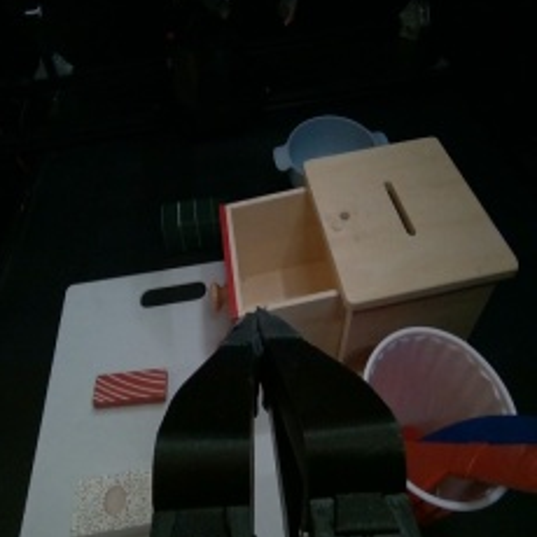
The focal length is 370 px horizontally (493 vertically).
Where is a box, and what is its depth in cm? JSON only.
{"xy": [379, 241], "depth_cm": 32.0}
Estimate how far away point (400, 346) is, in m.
0.273
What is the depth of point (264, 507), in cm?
31.7
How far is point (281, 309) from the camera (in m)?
0.311
